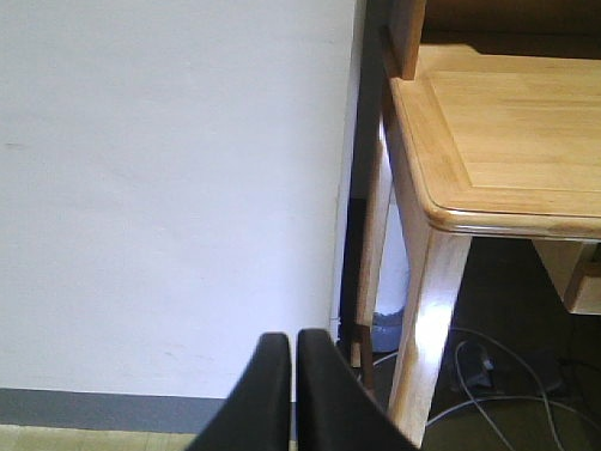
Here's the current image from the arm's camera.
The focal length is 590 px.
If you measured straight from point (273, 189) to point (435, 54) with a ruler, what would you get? Approximately 29.1 cm.
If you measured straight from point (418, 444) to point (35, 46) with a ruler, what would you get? Approximately 67.4 cm.
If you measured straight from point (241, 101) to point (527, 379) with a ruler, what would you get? Approximately 95.4 cm.
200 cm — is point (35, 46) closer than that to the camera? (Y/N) Y.
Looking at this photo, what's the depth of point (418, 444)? Approximately 72.4 cm.
